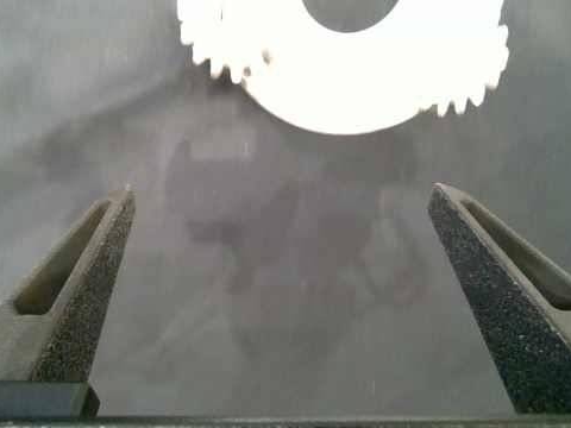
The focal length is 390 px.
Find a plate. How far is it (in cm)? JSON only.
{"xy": [337, 101], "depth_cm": 19.5}
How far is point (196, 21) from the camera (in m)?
0.164
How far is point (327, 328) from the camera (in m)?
0.255
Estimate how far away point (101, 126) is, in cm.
22.4
